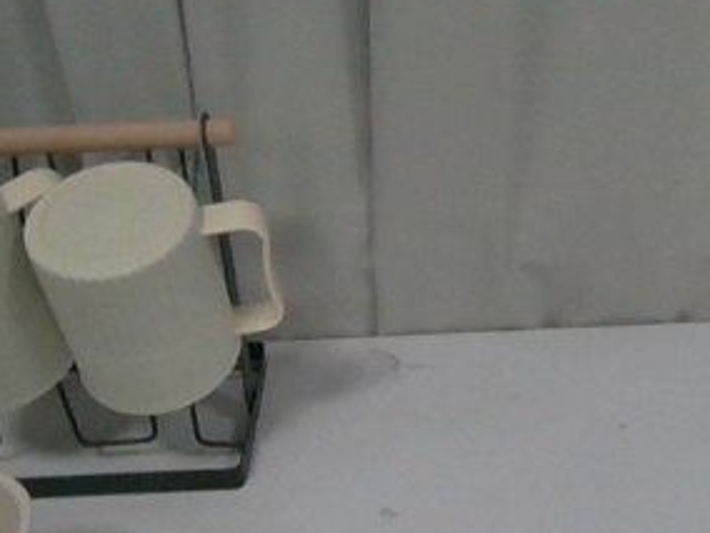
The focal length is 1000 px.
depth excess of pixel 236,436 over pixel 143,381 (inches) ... 3.1
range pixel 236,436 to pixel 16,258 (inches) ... 6.3
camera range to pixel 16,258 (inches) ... 17.8
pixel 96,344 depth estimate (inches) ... 17.9
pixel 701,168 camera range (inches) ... 22.2
